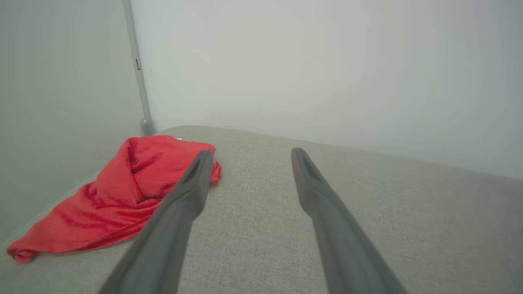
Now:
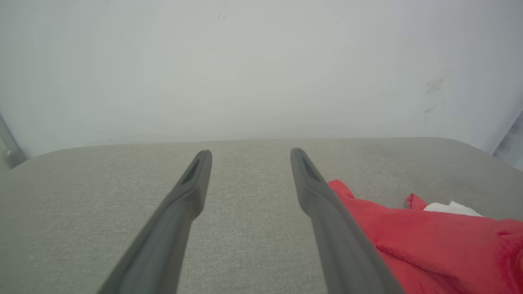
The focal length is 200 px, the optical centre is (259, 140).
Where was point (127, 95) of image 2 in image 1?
[241, 91]
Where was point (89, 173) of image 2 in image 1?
[221, 145]
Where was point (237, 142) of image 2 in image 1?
[336, 146]
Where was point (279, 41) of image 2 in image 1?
[391, 57]
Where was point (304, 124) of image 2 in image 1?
[398, 144]
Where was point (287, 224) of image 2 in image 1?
[399, 226]
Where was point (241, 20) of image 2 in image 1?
[357, 35]
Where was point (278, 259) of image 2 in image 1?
[394, 252]
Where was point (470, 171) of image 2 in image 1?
out of view
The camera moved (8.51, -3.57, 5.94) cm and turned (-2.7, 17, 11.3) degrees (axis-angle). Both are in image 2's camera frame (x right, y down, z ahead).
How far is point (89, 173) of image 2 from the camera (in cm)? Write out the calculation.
Same point in image 1: (221, 145)
Lens distortion: too large to triangulate
Depth by eye ≈ 32.8 cm
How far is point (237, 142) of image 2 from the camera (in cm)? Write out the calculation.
Same point in image 1: (336, 146)
Lens distortion: small
With the camera's turn undone = (336, 146) rotated by (2.7, -17, -11.3) degrees = (272, 128)
Disparity in x = 272 − 237 = 35 px
Pixels from centre = 272 − 259 = 13 px
Depth = (focal length × move right − pixels from centre × move ahead) / disparity = (200 × 8.51 − 13 × 5.94) / 35 = (1702 − 77.22) / 35 = 1624.78 / 35 = 46.4 cm
